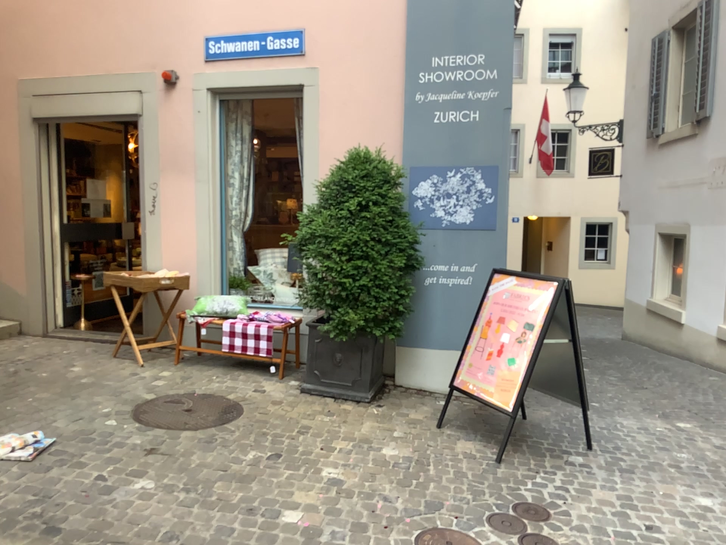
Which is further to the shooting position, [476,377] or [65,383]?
[65,383]

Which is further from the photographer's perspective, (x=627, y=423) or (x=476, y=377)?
(x=627, y=423)

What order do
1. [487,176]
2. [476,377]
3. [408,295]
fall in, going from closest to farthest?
1. [476,377]
2. [408,295]
3. [487,176]

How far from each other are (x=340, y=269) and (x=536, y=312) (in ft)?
4.31

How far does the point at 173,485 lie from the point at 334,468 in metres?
0.84

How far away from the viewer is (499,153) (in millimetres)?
4590

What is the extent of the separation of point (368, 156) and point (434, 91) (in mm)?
897

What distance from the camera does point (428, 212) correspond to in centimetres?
478

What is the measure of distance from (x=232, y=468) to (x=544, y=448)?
6.31ft

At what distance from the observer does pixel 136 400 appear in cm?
413

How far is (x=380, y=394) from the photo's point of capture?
15.2ft

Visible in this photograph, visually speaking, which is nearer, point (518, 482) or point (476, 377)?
point (518, 482)

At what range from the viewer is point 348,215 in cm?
422

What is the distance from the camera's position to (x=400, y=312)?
14.1 ft

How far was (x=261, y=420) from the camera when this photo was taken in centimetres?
393

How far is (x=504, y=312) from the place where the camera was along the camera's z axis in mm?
3889

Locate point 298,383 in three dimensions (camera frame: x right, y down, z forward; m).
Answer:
(-0.47, 0.87, 4.73)

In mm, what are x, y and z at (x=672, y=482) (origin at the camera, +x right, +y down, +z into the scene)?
(1779, 1183, 3395)

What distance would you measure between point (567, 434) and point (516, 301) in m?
1.01

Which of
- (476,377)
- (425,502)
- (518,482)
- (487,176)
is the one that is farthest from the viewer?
(487,176)

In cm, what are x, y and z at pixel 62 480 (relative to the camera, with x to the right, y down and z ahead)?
(-142, 99, 289)

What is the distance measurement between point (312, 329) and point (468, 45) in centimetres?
247

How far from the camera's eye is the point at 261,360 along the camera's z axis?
4895 millimetres
